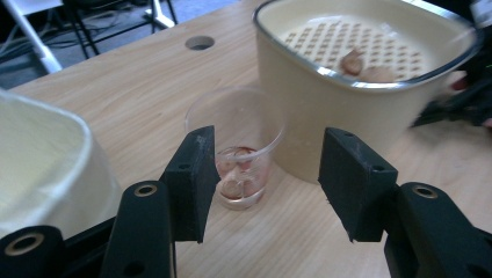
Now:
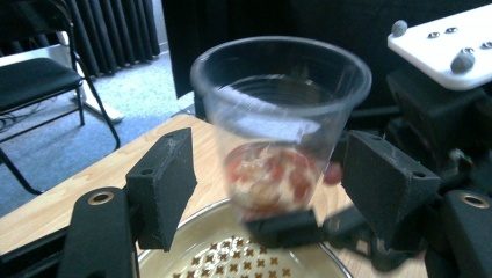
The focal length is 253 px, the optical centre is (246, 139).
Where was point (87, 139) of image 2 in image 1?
hidden
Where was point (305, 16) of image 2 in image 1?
out of view
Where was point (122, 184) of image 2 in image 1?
[216, 33]
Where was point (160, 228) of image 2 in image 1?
on the gripper
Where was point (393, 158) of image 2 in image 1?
on the gripper
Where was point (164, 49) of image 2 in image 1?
out of view
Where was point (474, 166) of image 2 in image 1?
out of view
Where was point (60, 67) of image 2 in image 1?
out of view
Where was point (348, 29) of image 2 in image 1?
out of view
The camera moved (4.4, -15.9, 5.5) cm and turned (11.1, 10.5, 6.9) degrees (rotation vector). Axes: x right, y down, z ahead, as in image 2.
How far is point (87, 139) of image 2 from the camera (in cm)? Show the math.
Match in image 1: hidden, so can't triangulate
Depth ≈ 139.9 cm
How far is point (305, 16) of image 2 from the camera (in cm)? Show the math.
Match in image 1: out of view, so can't triangulate
Depth ≈ 108.4 cm
